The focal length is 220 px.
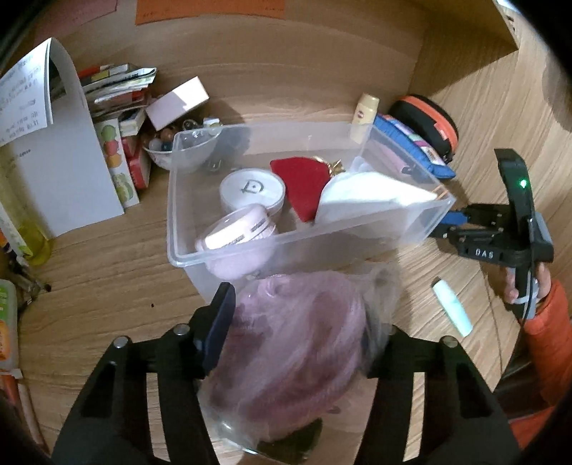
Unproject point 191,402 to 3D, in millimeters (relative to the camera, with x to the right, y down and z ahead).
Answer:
(-26, 48, 43)

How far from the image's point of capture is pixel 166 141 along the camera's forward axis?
20.7 centimetres

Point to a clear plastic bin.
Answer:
[411,229]

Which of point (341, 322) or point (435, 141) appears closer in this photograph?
point (341, 322)

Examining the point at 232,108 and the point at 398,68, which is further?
the point at 398,68

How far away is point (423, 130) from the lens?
311mm

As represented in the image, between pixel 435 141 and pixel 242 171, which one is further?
pixel 435 141

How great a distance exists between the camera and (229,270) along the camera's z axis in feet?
0.439

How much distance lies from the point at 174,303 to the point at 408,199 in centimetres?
21.3

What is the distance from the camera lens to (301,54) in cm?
25.7

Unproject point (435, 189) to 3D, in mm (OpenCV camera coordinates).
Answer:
(164, -46, 196)

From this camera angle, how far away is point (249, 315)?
0.345ft

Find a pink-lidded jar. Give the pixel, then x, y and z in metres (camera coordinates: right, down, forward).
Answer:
(238, 229), at (-0.029, -0.002, 0.135)

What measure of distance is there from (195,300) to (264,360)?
0.100 metres

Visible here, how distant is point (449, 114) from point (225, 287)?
48.2cm

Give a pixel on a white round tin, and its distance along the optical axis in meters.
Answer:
[252, 190], 0.206 meters

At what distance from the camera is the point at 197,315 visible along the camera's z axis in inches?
3.33

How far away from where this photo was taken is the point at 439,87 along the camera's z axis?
29.1 centimetres

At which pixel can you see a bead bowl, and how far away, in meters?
(164, 147), 0.206 meters

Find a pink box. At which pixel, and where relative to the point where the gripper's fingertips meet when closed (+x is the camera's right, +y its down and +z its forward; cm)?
(179, 102), offset (-11.8, -17.9, 6.3)

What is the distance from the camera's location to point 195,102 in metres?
0.201

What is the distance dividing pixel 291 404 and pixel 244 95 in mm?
355

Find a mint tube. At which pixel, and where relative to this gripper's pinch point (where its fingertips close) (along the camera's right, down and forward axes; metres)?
(452,308), offset (0.173, 0.044, 0.038)
